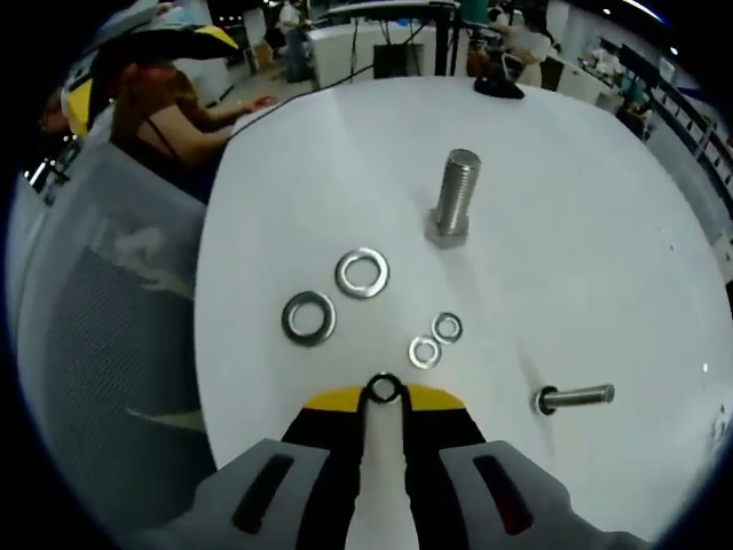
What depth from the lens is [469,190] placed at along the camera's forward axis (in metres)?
0.123

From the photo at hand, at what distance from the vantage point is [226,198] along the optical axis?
213 mm

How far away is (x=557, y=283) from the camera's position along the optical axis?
14.5 cm

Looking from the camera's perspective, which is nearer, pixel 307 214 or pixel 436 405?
pixel 436 405

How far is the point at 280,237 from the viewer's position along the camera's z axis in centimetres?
18.0

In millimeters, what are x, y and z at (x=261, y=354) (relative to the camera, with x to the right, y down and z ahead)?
(-73, 48, 140)

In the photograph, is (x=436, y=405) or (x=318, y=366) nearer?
(x=436, y=405)

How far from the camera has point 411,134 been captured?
23.3cm

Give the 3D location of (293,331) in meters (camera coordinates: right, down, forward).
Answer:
(-0.051, 0.032, 0.144)

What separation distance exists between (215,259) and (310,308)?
0.348ft

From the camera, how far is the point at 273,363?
13.7 cm

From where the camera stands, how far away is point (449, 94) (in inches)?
11.58

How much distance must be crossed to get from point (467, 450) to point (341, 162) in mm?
238

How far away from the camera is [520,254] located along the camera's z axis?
6.20 inches

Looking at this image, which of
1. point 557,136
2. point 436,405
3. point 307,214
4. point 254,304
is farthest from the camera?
point 557,136

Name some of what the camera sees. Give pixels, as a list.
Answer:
- table [641,229]

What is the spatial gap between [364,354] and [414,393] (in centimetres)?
5.0

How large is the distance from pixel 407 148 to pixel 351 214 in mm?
104
